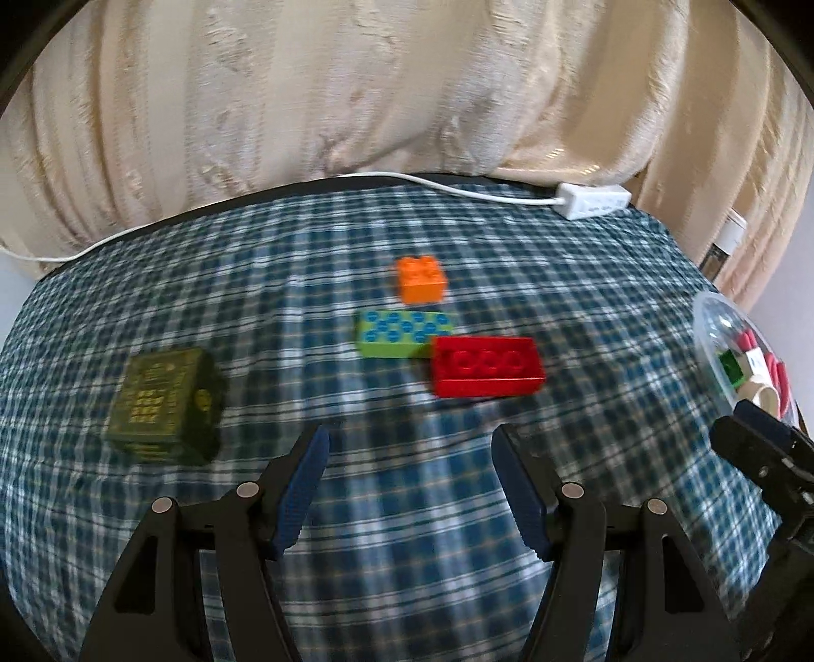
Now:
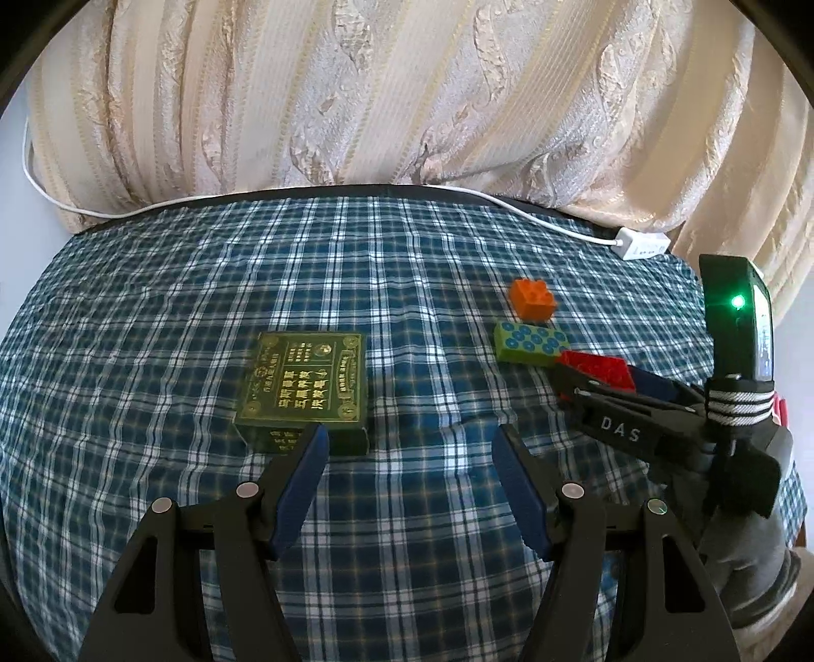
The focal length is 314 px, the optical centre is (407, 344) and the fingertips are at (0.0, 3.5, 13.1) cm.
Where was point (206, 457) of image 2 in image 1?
[108, 468]
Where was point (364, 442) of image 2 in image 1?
[192, 453]
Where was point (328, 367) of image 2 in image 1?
[168, 384]
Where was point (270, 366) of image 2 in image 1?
[132, 387]
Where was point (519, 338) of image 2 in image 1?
[383, 328]
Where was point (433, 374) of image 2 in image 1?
[283, 380]
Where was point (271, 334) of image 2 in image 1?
[139, 358]
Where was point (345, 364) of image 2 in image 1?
[181, 379]
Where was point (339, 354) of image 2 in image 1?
[178, 371]
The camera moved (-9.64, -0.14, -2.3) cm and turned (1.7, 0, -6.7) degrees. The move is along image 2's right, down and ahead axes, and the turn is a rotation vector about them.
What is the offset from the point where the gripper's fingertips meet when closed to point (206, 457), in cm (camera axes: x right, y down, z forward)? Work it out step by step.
Match in image 1: (108, 468)
Lens distortion: too large to triangulate
Depth: about 14.6 cm
Right of the camera: about -11.6 cm
Down from the camera: about 6.5 cm
Offset = (right, down, depth) - fingertips = (-11.6, 6.5, 14.6) - (0.0, 3.5, 13.1) = (-11.6, 3.0, 1.5) cm
Would closing now pinch that exact spot? no
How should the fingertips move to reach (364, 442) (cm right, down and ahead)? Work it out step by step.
Match in image 1: (192, 453)
Lens distortion: too large to triangulate
Depth: about 14.9 cm
Right of the camera: about -2.2 cm
Down from the camera: about 4.9 cm
Offset = (right, down, depth) - fingertips = (-2.2, 4.9, 14.9) - (0.0, 3.5, 13.1) = (-2.2, 1.4, 1.8) cm
Would closing now pinch that exact spot? no
